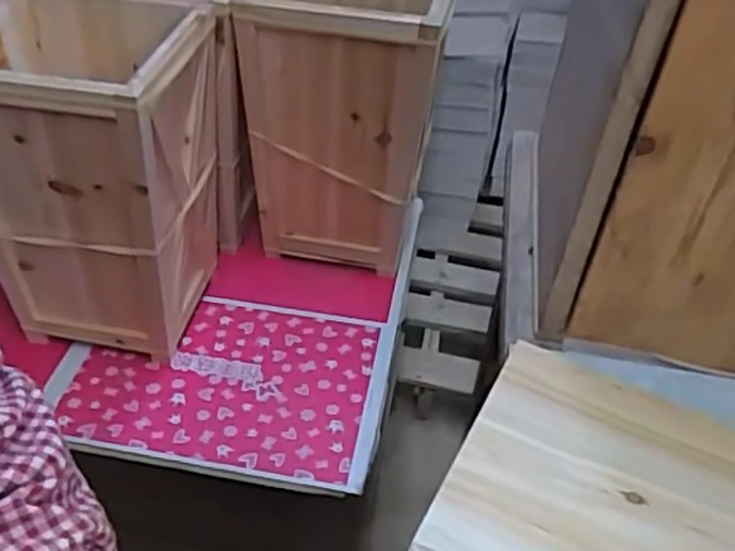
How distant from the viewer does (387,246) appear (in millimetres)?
1083

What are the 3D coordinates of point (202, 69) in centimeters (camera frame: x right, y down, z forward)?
(-19.9, -24.3, 89.6)

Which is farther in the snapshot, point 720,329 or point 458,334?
point 458,334

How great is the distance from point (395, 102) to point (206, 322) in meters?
0.385

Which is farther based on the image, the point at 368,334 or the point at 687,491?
the point at 368,334

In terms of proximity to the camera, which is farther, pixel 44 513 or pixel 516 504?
pixel 516 504

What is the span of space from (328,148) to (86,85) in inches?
14.48

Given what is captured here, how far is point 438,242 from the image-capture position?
181.1 cm

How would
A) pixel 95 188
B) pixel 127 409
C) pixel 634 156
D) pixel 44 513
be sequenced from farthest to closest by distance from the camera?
pixel 127 409 → pixel 95 188 → pixel 634 156 → pixel 44 513

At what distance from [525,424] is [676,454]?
10.1 centimetres

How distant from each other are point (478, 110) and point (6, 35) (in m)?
0.954

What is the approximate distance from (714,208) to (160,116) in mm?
516

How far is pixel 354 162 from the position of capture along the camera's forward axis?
999 millimetres

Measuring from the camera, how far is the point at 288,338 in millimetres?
1005

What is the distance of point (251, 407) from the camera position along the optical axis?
89.6 centimetres

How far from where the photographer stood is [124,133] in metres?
0.715

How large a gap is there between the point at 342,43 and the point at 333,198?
0.224 m

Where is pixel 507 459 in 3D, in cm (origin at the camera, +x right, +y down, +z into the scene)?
(9.4, 12.5, 49.5)

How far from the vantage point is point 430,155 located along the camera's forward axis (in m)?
1.647

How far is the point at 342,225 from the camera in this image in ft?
3.518

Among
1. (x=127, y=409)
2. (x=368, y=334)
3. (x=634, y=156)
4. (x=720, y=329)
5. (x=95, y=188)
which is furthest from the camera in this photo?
(x=368, y=334)

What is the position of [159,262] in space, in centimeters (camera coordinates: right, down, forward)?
(-23.4, -1.4, 81.9)

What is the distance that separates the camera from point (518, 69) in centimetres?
173.4
